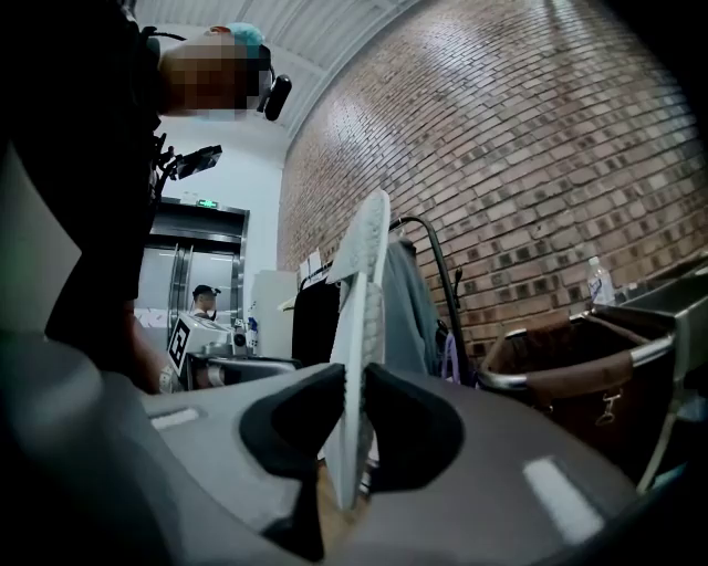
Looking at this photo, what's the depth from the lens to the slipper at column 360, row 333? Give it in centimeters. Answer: 10.5 centimeters
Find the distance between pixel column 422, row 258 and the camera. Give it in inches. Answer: 29.8 inches
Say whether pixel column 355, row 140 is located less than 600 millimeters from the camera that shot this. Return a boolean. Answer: False
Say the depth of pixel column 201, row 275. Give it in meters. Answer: 2.000 meters
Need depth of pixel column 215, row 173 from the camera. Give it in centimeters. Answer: 223.0 centimeters
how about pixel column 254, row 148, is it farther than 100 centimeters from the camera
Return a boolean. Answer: True
